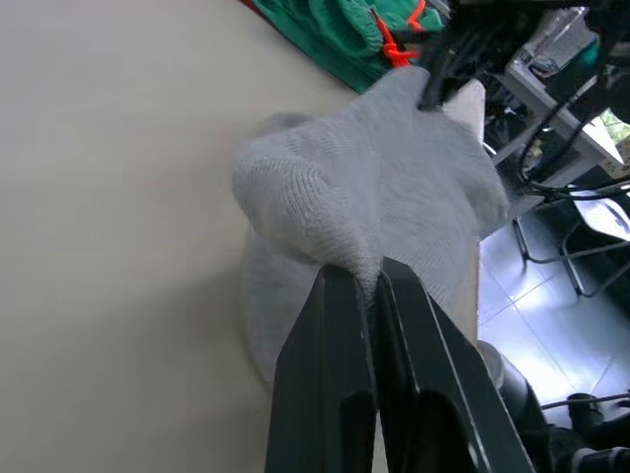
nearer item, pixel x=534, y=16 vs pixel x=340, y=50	pixel x=534, y=16
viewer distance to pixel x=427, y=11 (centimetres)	35.1
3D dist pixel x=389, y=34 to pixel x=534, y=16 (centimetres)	11.7
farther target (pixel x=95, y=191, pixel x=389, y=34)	pixel x=389, y=34
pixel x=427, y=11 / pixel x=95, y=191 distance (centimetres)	33.2
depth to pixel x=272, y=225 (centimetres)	9.2
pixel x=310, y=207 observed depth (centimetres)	8.4
